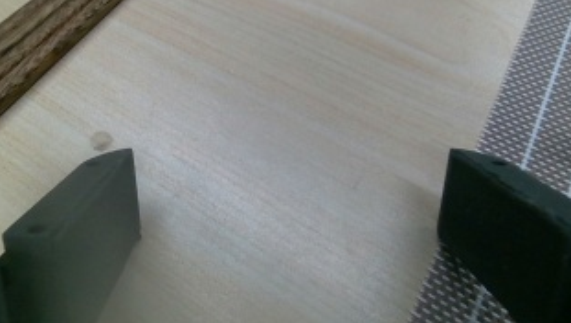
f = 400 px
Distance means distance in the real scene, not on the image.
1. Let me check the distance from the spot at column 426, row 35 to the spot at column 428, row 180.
5.3 centimeters.
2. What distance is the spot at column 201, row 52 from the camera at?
12.6 centimeters.
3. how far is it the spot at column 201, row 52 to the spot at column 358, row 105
5.3 centimeters.
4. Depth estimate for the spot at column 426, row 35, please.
13.5 centimeters.
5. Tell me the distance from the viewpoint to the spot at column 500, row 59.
13.2 centimeters.
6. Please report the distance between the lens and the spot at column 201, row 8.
13.4 centimeters.
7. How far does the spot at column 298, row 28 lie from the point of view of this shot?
13.3 centimeters.
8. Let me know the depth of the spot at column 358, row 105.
12.1 centimeters.
